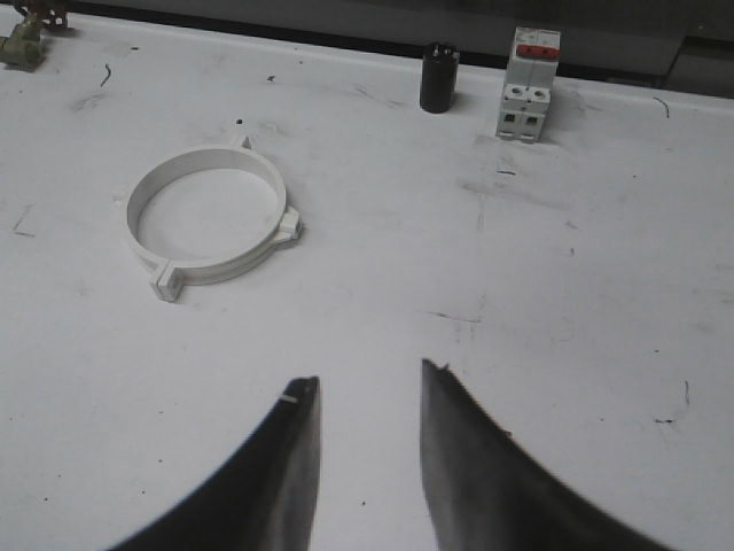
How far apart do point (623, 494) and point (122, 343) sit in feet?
1.033

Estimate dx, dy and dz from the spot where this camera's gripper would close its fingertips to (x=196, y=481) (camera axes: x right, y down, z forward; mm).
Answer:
(-97, 91, 203)

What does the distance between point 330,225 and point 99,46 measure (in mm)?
333

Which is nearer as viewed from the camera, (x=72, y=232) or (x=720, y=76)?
(x=72, y=232)

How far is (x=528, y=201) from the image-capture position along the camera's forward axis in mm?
439

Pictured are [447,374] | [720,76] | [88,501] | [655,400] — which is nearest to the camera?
[447,374]

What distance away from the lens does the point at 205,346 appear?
0.370 meters

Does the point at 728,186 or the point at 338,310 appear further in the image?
the point at 728,186

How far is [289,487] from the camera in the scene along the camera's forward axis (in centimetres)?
7.8

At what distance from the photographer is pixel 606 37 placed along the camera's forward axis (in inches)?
19.72

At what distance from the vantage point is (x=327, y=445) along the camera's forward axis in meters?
0.331

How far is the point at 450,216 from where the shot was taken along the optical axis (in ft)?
1.417

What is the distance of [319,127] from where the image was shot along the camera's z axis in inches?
19.47

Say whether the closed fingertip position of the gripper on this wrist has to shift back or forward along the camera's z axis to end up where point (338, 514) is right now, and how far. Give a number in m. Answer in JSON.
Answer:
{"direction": "forward", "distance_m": 0.192}

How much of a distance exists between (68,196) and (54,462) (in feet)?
0.702

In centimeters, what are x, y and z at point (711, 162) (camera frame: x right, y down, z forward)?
(28.1, -8.1, 46.0)

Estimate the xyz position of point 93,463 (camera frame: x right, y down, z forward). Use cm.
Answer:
(-15.5, 11.5, 32.6)

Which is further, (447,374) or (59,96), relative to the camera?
(59,96)

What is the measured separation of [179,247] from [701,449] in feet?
1.188

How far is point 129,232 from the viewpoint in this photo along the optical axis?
40.1cm

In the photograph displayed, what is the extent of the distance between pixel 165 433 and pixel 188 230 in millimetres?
156

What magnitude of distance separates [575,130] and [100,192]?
0.395m

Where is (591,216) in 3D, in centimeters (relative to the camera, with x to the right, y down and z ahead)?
(17.2, -3.5, 42.9)

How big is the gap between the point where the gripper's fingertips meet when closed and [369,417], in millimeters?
232

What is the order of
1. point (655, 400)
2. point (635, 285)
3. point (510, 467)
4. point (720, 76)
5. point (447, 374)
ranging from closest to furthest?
point (510, 467) < point (447, 374) < point (655, 400) < point (635, 285) < point (720, 76)

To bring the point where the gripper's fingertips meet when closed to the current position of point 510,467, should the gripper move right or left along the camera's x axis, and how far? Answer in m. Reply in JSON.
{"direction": "right", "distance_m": 0.017}

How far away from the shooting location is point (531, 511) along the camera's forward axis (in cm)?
6.7
